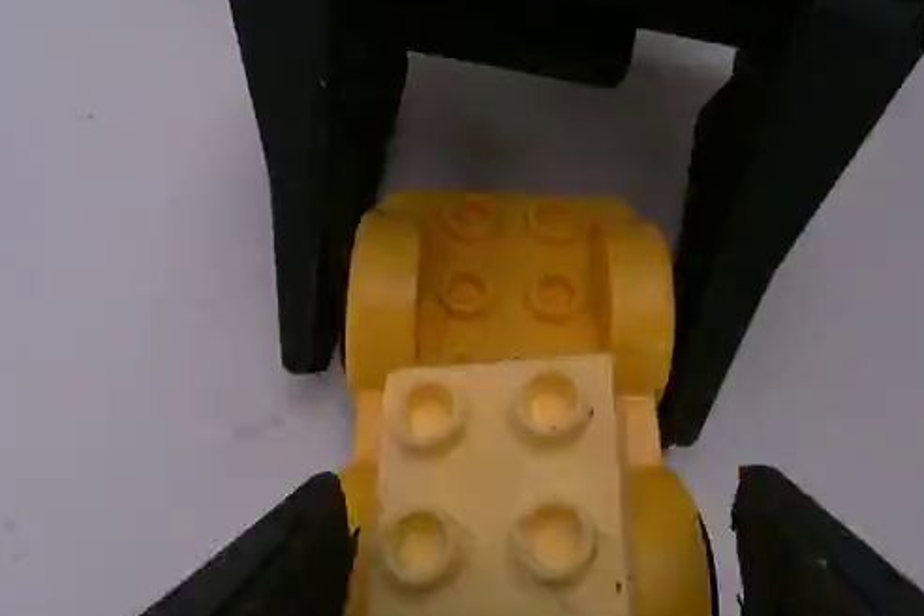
How far must the fingertips go to be at the pale yellow plastic block at [494, 549] (millimetres)? A rough figure will do. Write numbers in words.
nine millimetres
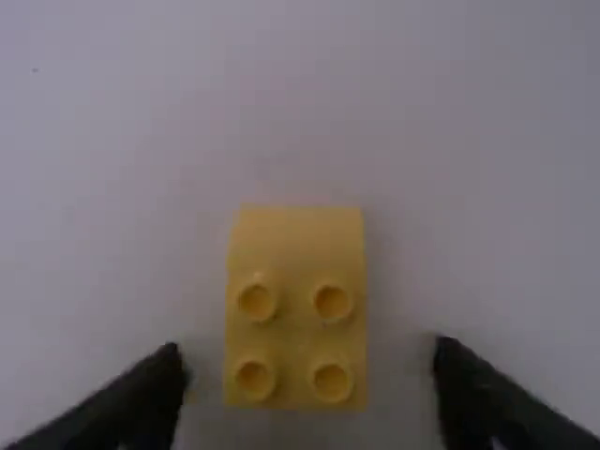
How far must the fingertips go to be at the block (millimetres)? A rough figure will do. Write numbers in words.
twenty-five millimetres
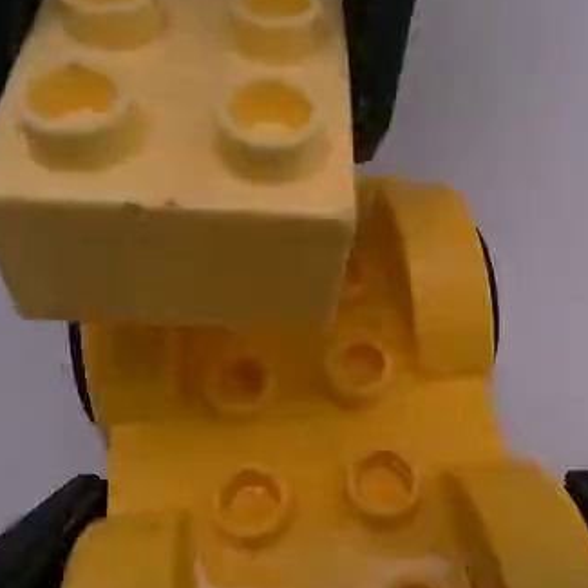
How far must the fingertips go to be at the block at [163, 180] (millimetres)? A rough figure will do. Write numbers in words.
fifty-six millimetres
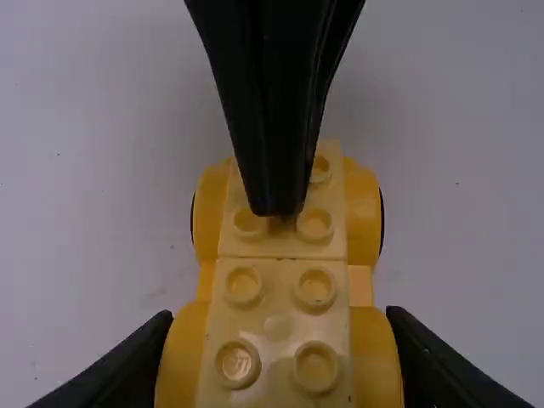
How far must the fingertips go to be at the block at [276, 352] (millimetres)? A rough figure will do. Write numbers in words.
twenty-six millimetres
